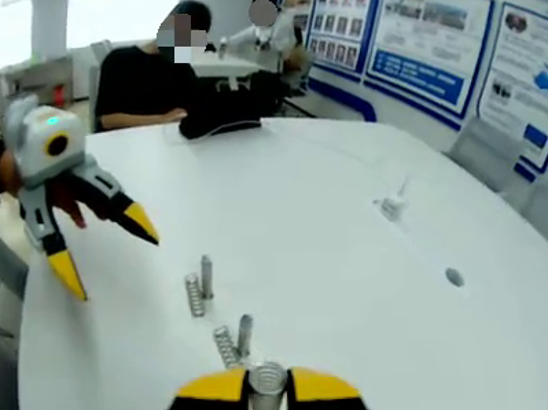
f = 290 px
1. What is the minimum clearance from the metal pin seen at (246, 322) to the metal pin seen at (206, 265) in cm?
7.0
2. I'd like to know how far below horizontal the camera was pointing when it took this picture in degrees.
33
